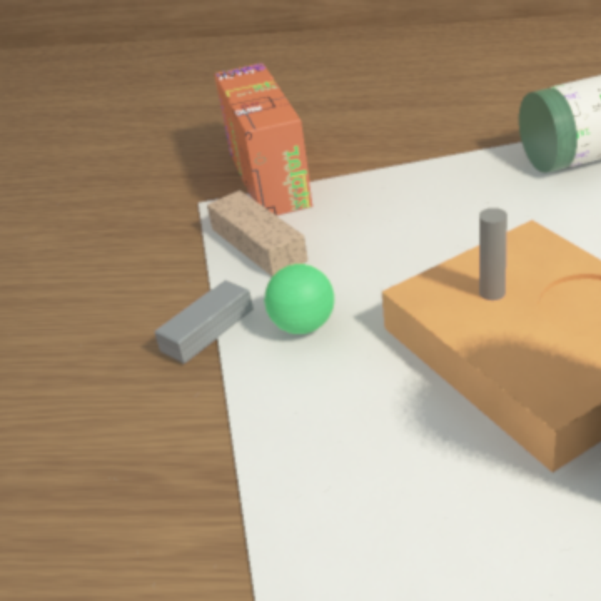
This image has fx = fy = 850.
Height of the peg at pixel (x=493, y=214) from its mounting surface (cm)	4.9
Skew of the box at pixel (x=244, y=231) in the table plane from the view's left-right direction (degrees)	56
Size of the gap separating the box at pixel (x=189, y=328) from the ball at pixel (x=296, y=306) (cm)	1.6
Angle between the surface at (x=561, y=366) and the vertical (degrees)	90
